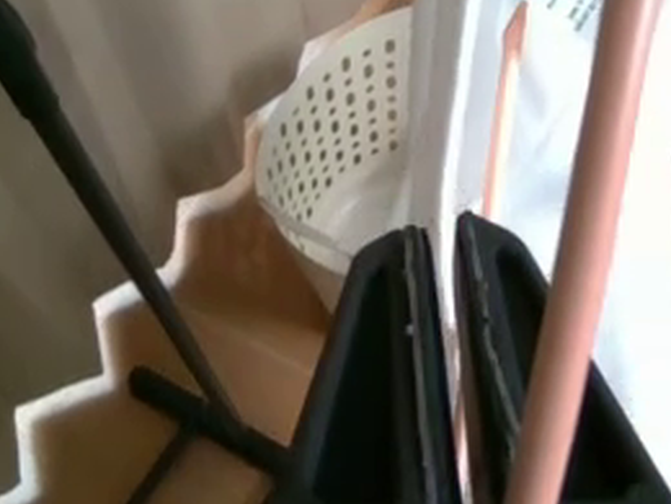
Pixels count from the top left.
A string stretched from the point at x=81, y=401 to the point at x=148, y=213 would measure 0.3 m.
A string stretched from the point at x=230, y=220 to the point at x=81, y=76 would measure 0.5 m.
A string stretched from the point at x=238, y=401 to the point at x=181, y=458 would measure 0.1 m.
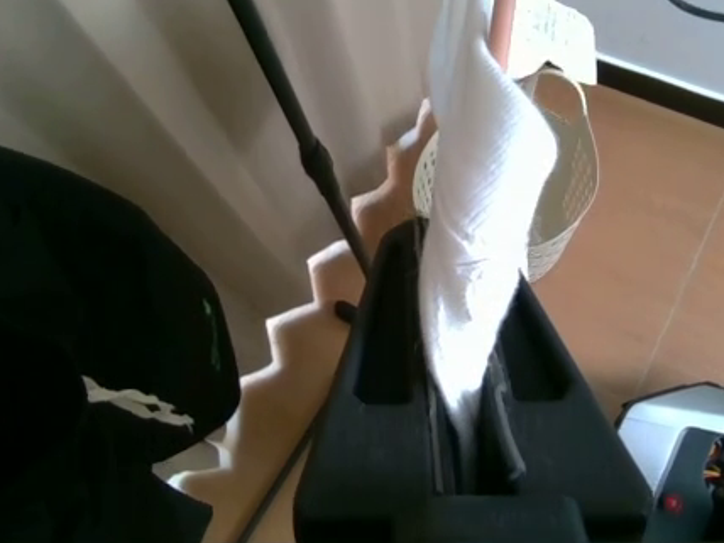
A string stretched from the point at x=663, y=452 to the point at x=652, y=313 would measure 0.4 m.
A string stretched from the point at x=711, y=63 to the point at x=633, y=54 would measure 0.2 m.
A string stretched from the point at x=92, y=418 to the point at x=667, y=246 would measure 1.3 m.
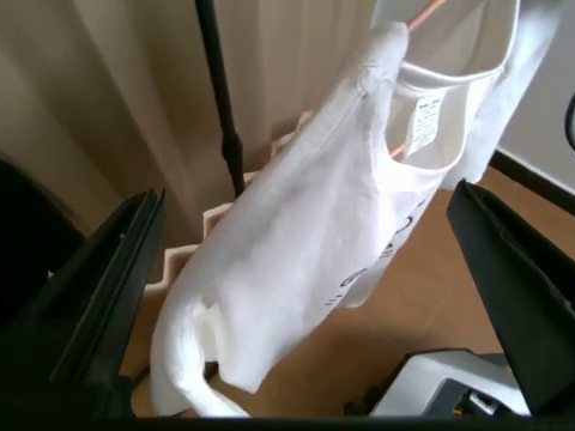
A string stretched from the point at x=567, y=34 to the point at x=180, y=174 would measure 1.1 m.
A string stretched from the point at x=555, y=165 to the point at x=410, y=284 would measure 0.6 m.
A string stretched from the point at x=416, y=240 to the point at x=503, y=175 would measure 0.5 m.
